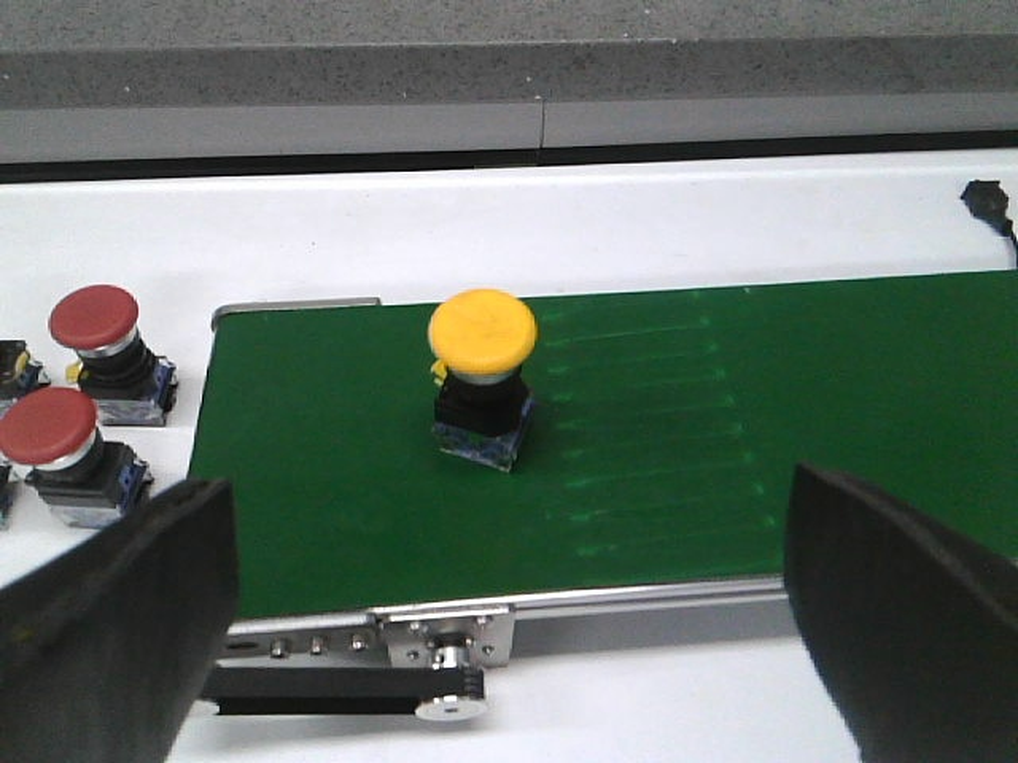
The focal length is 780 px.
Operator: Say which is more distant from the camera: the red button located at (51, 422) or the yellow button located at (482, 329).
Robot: The red button
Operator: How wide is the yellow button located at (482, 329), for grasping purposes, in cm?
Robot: 3.8 cm
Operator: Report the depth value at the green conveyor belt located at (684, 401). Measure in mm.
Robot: 344 mm
